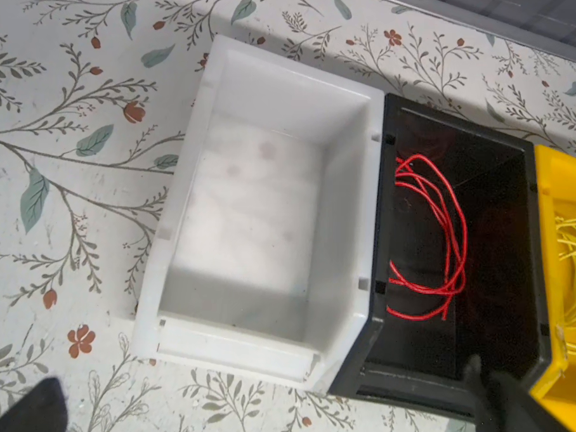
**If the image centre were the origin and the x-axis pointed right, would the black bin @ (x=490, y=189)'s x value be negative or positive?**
positive

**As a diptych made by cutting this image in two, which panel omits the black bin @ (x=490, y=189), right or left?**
left

